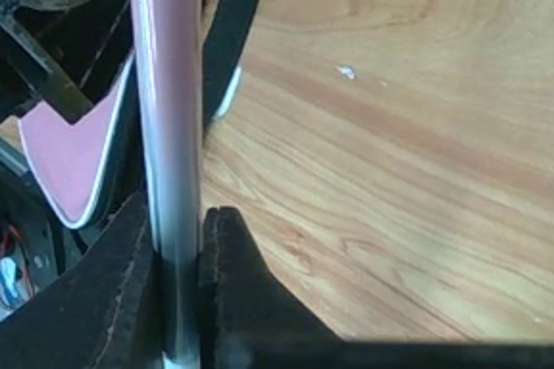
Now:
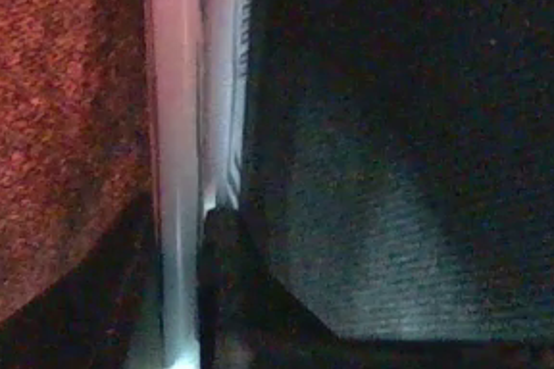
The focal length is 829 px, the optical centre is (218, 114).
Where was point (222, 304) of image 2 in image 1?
on the gripper
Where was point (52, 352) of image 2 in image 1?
on the gripper
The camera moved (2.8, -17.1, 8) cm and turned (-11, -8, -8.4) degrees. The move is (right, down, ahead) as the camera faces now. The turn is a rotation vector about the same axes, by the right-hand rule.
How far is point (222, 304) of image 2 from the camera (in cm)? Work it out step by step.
Same point in image 1: it moves with the camera, so can't triangulate
Estimated depth ≈ 9.4 cm
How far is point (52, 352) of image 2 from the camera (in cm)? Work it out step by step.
Same point in image 1: it moves with the camera, so can't triangulate
Estimated depth ≈ 7.9 cm
